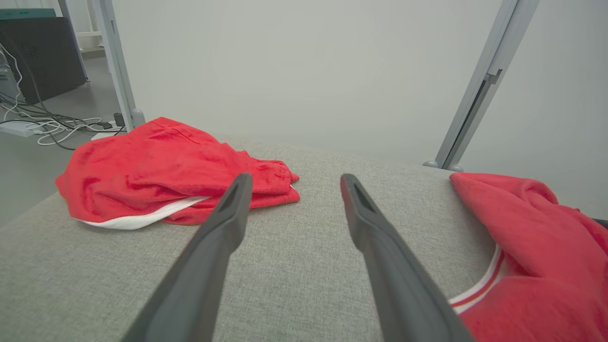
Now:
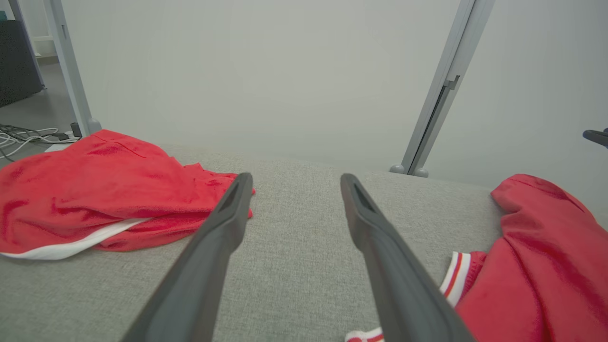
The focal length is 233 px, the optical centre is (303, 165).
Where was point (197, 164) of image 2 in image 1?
[244, 151]
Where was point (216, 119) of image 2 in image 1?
[251, 111]
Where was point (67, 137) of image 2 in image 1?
[111, 127]
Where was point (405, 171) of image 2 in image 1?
[439, 166]
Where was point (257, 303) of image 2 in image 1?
[311, 276]
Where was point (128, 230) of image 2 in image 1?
[192, 206]
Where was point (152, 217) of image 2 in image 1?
[213, 195]
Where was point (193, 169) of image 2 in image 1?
[242, 155]
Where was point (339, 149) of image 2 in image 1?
[370, 143]
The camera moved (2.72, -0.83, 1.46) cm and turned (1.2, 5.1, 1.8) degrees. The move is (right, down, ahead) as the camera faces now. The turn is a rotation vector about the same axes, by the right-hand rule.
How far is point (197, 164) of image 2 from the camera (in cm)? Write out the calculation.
In image 1: (244, 151)
Lens distortion: small
With the camera's turn undone = (244, 151) rotated by (-1.2, -5.1, -1.8) degrees = (221, 158)
Disparity in x = 221 - 197 = 24 px
Pixels from centre = 221 - 303 = -82 px
Depth = (focal length · move right - pixels from centre · move ahead) / disparity = (233 · 2.72 - (-82) · 1.46) / 24 = (633.76 - (-119.72)) / 24 = 753.48 / 24 = 31.4 cm
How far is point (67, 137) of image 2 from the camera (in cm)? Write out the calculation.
In image 1: (111, 127)
Lens distortion: too large to triangulate
Depth by eye ≈ 96.8 cm
